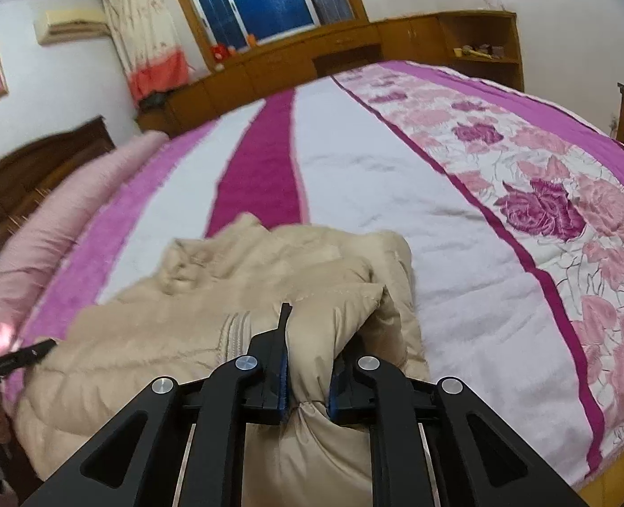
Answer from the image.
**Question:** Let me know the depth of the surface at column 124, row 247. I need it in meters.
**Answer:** 0.547 m from the camera.

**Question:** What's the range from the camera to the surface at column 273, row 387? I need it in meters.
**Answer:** 0.075 m or so.

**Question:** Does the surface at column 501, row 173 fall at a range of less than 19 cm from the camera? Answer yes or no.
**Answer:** No.

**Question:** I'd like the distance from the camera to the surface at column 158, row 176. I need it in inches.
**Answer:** Its depth is about 35.2 in.

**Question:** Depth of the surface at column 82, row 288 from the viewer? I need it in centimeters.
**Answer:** It's roughly 49.2 cm from the lens.

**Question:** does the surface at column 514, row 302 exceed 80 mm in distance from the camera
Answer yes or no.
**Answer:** Yes.

